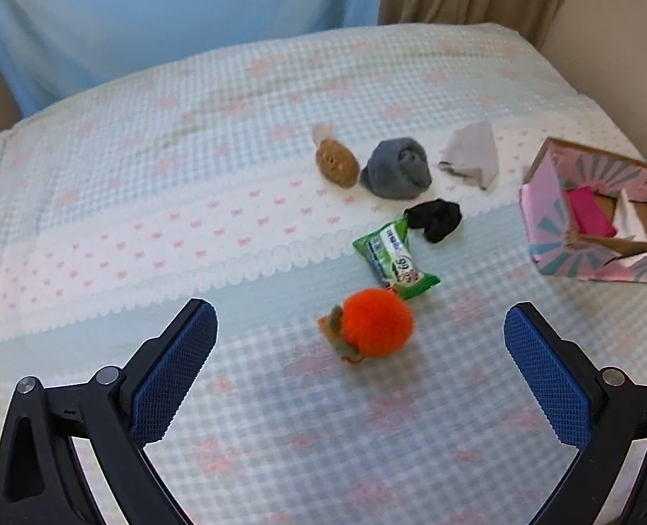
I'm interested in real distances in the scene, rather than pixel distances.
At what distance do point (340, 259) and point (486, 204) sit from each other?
233 millimetres

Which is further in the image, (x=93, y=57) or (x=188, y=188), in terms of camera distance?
(x=93, y=57)

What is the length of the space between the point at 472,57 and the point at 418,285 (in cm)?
60.6

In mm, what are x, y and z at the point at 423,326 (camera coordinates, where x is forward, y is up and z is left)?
(382, -75, -113)

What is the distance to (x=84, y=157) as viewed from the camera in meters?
0.494

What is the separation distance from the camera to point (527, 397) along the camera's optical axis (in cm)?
33.1

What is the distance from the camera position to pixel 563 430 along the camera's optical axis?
0.215 ft

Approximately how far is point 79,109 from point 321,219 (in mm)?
594

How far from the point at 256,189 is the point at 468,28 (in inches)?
28.30

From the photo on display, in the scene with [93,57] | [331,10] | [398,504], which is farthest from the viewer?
[331,10]

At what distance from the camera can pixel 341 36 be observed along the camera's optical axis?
0.624 meters

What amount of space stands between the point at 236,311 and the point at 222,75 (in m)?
0.448

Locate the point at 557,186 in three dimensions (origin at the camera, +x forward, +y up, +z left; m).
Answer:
(0.371, 0.092, -0.306)

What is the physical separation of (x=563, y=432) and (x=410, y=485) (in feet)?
0.980

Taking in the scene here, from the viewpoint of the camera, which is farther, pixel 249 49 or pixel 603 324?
pixel 249 49

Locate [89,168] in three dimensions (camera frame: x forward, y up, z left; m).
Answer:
(0.481, 0.141, 0.409)

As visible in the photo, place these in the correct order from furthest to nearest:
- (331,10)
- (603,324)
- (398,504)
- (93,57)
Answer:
(331,10), (93,57), (603,324), (398,504)

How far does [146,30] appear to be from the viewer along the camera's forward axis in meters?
0.635

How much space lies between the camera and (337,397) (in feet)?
1.137

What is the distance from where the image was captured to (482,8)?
69.1cm

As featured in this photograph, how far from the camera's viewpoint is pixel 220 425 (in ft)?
1.084

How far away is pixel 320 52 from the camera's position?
599mm

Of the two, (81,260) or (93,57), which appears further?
(93,57)
